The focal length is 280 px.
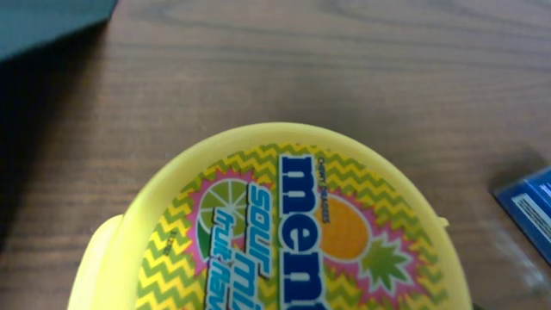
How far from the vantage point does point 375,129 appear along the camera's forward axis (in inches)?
6.30

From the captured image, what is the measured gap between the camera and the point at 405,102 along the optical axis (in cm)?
17.1

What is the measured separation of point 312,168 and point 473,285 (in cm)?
10.8

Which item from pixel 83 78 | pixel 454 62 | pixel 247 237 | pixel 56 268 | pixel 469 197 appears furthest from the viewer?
pixel 454 62

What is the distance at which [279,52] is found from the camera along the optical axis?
7.27 inches

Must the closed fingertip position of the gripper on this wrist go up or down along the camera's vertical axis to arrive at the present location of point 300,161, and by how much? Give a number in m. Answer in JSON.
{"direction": "up", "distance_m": 0.033}

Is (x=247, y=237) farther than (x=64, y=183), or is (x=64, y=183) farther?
(x=64, y=183)

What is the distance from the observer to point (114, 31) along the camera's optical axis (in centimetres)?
18.7

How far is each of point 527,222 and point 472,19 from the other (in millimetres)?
162

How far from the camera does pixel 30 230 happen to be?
0.407 ft

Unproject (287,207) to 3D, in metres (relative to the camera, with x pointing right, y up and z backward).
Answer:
(0.003, -0.013, -0.067)

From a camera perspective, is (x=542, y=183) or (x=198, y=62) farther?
(x=198, y=62)

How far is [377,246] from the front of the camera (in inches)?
2.50

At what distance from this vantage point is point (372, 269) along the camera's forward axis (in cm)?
6.1

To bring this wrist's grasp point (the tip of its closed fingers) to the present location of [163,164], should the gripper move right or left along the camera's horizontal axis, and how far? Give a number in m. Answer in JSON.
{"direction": "left", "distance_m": 0.056}

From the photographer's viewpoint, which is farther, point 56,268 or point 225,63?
point 225,63

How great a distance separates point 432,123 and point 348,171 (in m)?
0.119

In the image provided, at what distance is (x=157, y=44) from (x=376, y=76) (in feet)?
0.475

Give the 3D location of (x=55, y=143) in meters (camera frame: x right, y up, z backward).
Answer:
(-0.114, 0.005, -0.145)

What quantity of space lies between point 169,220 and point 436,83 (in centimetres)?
18.4

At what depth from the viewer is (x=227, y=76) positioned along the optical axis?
0.173 meters

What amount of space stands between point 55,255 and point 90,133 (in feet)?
0.204

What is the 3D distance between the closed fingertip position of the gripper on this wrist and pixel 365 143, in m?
0.089

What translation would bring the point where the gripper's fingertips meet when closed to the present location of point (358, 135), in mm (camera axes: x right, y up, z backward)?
(48, 45, -63)

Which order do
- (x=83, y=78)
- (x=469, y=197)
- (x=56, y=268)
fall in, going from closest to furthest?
(x=56, y=268)
(x=469, y=197)
(x=83, y=78)

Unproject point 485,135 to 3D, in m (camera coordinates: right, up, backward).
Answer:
(0.125, 0.011, -0.162)

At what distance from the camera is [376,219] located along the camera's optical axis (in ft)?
0.221
